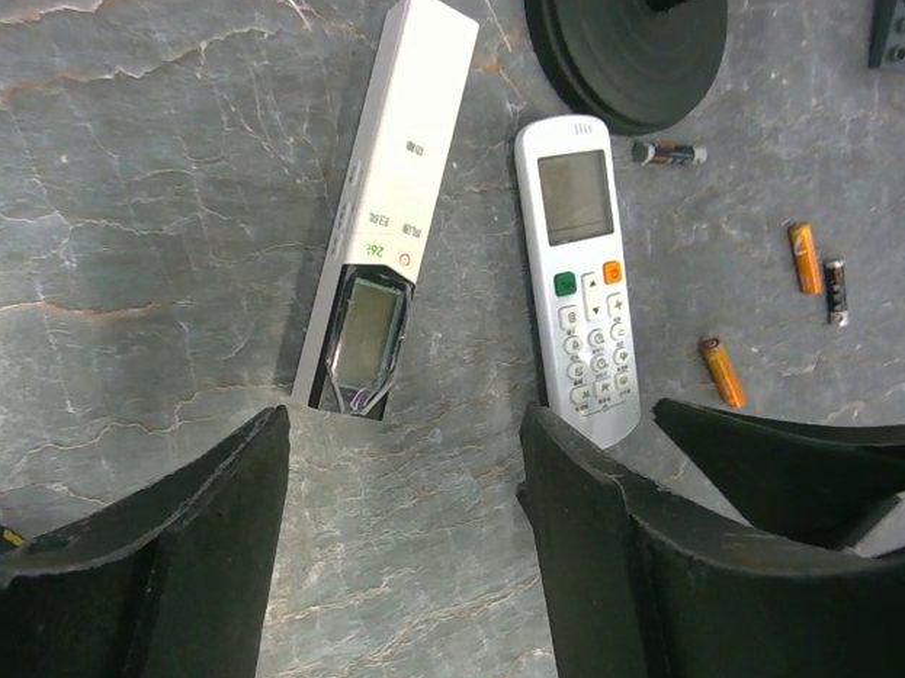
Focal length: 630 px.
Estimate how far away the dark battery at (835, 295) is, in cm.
40.4
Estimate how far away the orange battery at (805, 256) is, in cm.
38.0
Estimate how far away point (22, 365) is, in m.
0.193
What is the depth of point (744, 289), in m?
0.351
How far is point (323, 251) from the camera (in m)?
0.235
